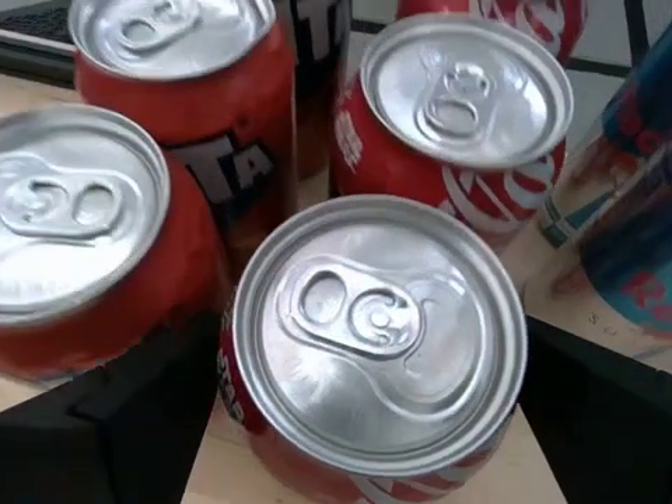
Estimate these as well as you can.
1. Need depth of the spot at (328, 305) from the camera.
Around 8.5 cm.
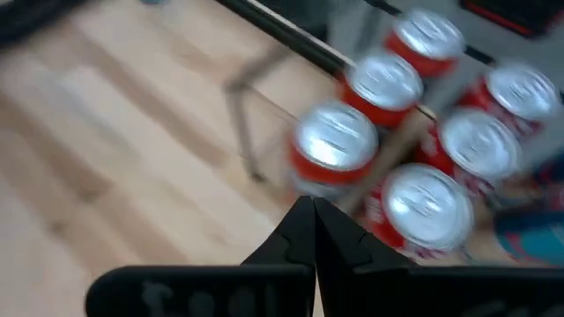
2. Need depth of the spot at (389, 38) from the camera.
Around 24.1 cm.
